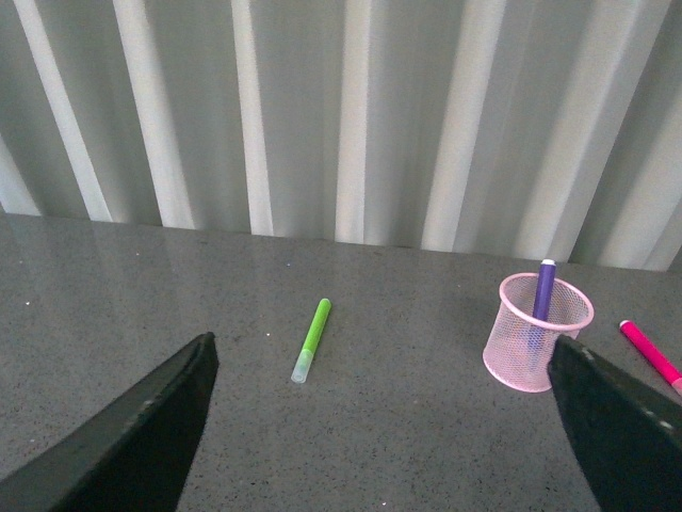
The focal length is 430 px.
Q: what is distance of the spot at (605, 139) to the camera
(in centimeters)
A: 58.1
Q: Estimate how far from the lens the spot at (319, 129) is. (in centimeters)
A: 64.2
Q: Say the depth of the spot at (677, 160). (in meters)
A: 0.580
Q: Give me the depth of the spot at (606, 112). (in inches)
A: 21.8
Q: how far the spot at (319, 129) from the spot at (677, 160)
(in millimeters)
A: 503
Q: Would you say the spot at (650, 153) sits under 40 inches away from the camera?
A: Yes.
